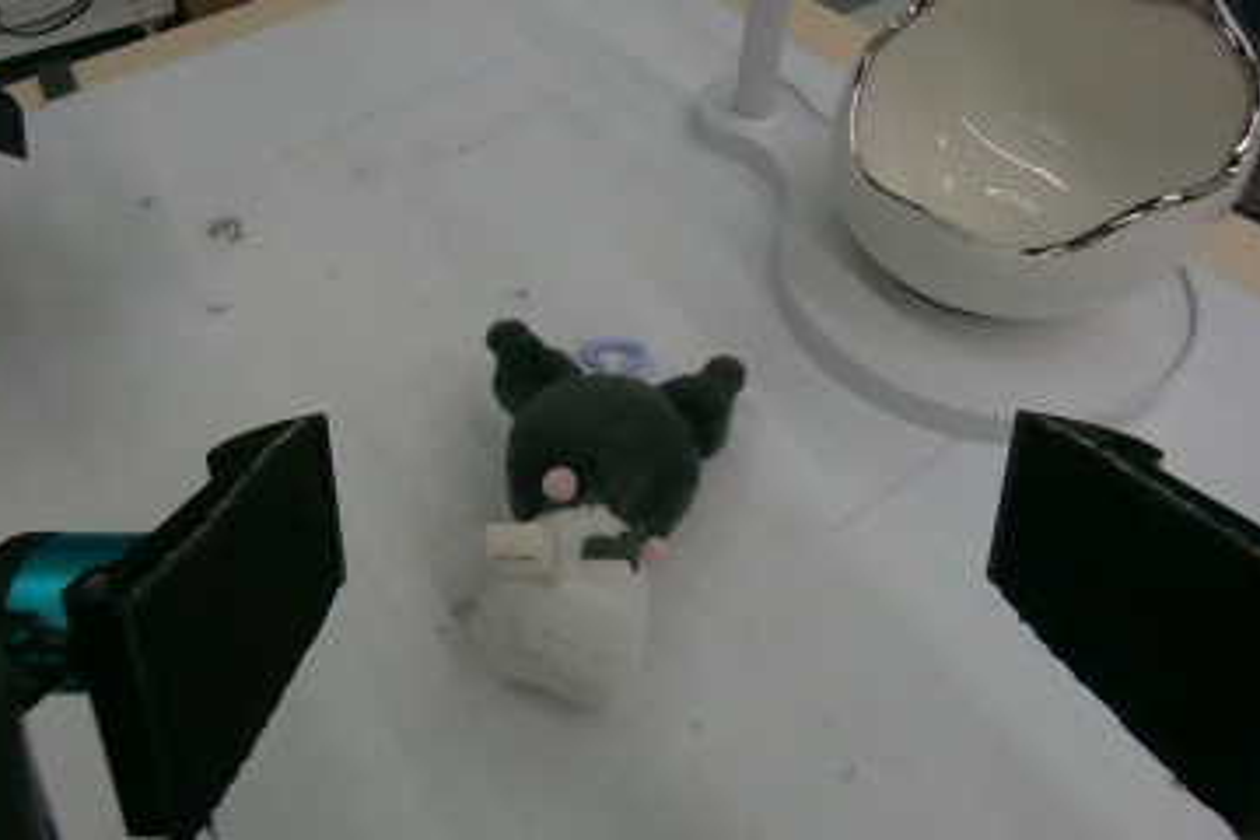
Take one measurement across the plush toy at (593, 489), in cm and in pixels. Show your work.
Actual size: about 9.6 cm
Edge pixels: (560, 695), (613, 374)
Size in pixels = sqrt((613 - 560)^2 + (695 - 374)^2) = 325 px
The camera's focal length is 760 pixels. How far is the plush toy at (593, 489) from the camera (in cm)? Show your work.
Distance = focal length * actual size / size in pixels = 760 * 9.6 / 325 = 22.4 cm
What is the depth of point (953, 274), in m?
0.267
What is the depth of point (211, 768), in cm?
6.9
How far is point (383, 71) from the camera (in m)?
0.447
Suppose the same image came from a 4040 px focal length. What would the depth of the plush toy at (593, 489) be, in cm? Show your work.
Distance = focal length * actual size / size in pixels = 4040 * 9.6 / 325 = 119.3 cm
